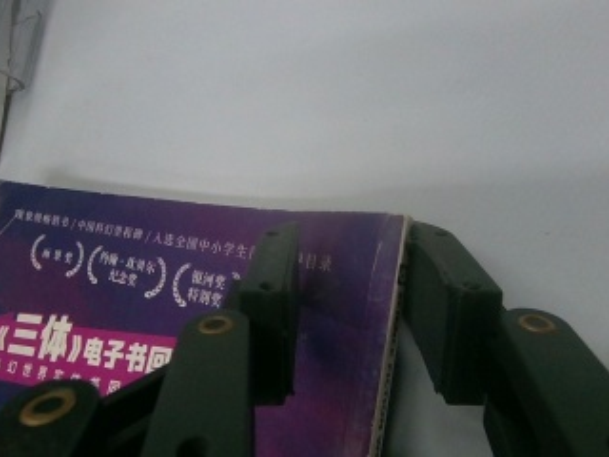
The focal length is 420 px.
(1) Find the distance between the spot at (276, 275) and the camera.
Solution: The spot at (276, 275) is at a depth of 3.0 inches.
(2) The spot at (440, 99) or the spot at (305, 286), which one's closer?
Solution: Of the spot at (305, 286) and the spot at (440, 99), nearest the camera position is the spot at (305, 286).
(3) So how far away from us is the spot at (236, 147) in this picture?
Solution: Looking through the camera, the spot at (236, 147) is about 5.8 inches away.
